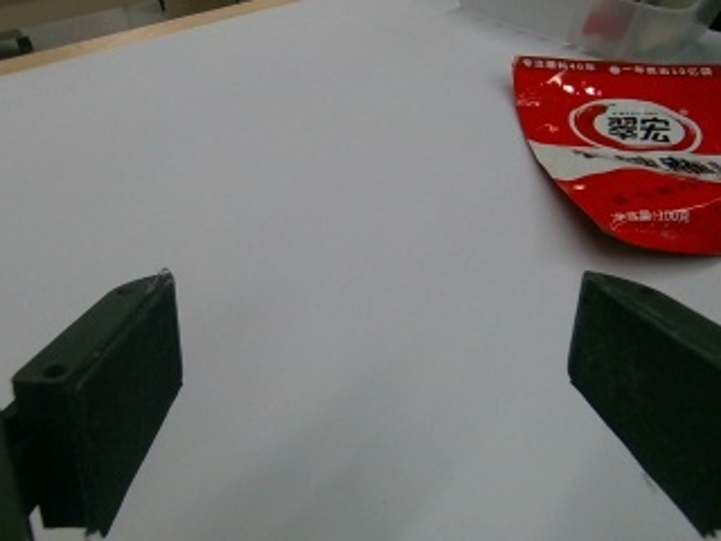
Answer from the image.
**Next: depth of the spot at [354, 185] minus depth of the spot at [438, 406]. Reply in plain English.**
The spot at [354, 185] is farther by 98 millimeters.

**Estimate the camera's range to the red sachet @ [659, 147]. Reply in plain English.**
341 millimeters, roughly.

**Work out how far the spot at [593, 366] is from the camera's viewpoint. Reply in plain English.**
That's 97 millimeters.

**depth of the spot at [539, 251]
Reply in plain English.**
About 257 millimeters.

